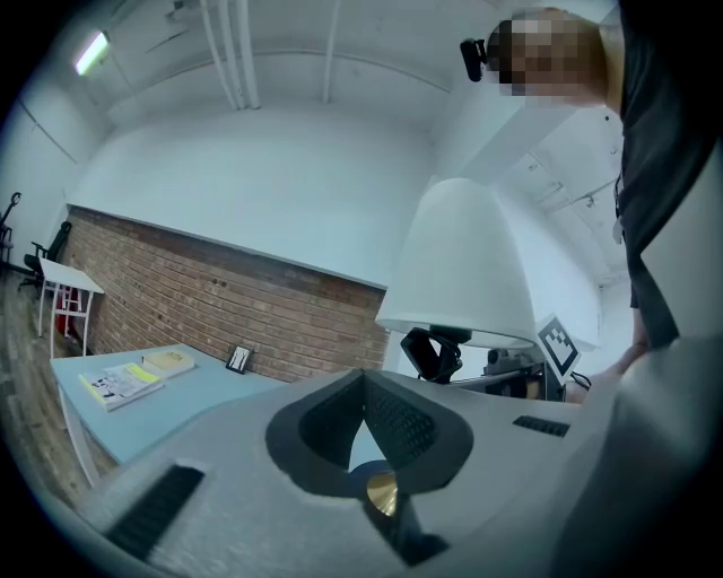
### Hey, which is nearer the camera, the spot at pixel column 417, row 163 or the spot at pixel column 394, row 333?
spot at pixel column 394, row 333

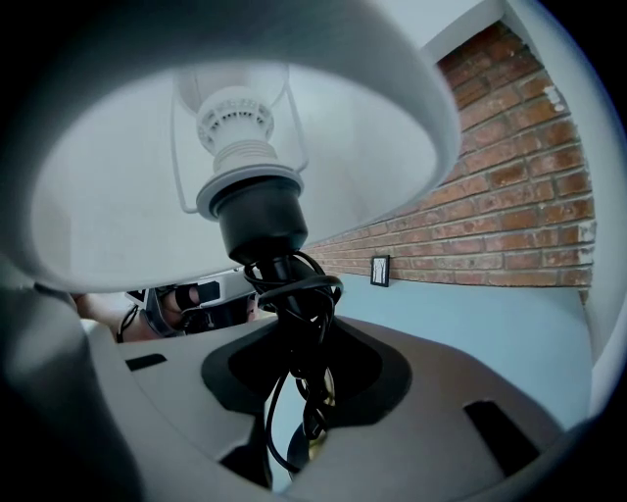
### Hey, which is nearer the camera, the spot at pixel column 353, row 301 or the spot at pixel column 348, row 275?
spot at pixel column 353, row 301

